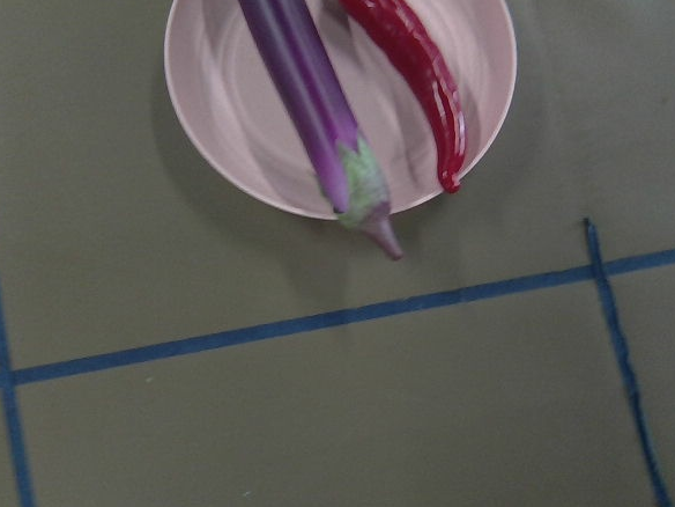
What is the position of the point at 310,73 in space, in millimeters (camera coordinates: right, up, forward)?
(-17, 109, 327)

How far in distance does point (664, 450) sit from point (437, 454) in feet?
0.490

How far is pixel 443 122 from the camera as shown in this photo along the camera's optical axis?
0.346 metres

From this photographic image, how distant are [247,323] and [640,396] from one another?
0.871 feet

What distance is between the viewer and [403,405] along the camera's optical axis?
0.354 m

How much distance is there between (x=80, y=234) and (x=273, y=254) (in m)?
0.131

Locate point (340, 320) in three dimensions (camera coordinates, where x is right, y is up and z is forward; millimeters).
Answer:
(2, -45, 360)

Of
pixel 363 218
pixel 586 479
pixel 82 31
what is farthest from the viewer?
pixel 82 31

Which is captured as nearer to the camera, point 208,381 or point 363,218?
point 363,218

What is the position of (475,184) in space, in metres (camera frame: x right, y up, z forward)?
(0.095, 0.047, 0.370)

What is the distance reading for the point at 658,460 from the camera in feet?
1.150

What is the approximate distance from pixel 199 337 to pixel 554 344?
0.237 m

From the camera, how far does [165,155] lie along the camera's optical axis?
370 millimetres

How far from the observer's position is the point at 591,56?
38.1cm

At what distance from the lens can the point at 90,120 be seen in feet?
1.220

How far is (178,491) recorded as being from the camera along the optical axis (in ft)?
1.138

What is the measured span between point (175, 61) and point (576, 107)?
10.81 inches

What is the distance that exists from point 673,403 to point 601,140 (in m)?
0.183

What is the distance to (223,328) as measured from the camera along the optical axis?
359mm

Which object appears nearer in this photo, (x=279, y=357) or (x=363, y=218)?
(x=363, y=218)

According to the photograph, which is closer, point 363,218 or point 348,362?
point 363,218

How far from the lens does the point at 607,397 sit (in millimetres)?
355

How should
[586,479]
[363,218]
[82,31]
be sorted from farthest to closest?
[82,31]
[586,479]
[363,218]
